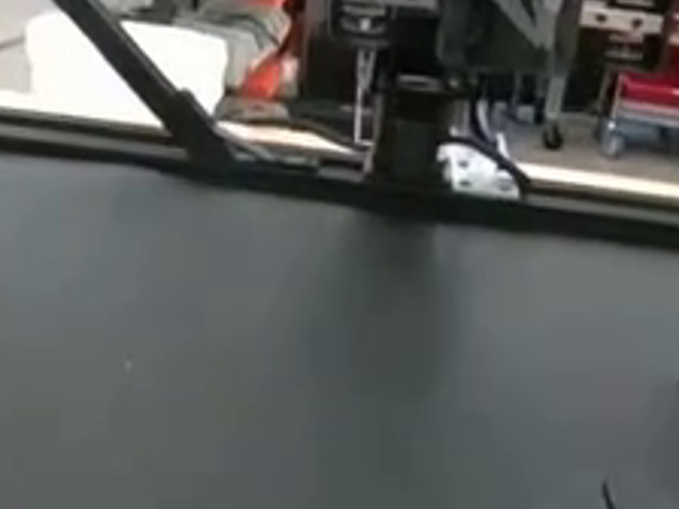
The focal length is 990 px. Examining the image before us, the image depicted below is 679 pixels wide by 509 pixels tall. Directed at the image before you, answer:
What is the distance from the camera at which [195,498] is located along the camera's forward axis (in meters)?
0.38

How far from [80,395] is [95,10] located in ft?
1.12

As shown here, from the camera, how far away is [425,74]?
673mm

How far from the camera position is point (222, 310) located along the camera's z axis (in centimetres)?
53.2

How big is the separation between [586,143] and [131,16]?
6.794ft

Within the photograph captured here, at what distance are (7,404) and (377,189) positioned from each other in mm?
340

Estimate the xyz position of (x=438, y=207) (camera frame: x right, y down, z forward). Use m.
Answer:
(0.073, -0.033, 0.709)

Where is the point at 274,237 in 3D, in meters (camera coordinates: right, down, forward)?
(-0.038, -0.009, 0.634)

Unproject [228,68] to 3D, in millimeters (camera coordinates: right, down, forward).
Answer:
(-287, -505, 2838)

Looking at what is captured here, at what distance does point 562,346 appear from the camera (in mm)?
525

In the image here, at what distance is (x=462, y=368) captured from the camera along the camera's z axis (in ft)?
1.62

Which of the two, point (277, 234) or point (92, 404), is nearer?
point (92, 404)

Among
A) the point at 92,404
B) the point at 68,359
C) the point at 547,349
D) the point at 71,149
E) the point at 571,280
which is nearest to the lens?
the point at 92,404

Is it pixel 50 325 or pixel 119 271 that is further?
pixel 119 271

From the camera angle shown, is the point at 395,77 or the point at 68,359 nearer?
the point at 68,359

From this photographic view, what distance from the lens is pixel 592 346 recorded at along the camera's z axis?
52.9 centimetres

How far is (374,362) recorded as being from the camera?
49.2 centimetres

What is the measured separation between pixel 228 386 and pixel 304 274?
141mm

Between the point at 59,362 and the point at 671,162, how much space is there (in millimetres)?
3763

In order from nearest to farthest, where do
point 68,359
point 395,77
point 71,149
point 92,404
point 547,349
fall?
point 92,404
point 68,359
point 547,349
point 395,77
point 71,149

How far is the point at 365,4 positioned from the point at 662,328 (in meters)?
0.25

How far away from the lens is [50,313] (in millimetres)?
511

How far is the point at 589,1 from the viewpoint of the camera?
0.52m
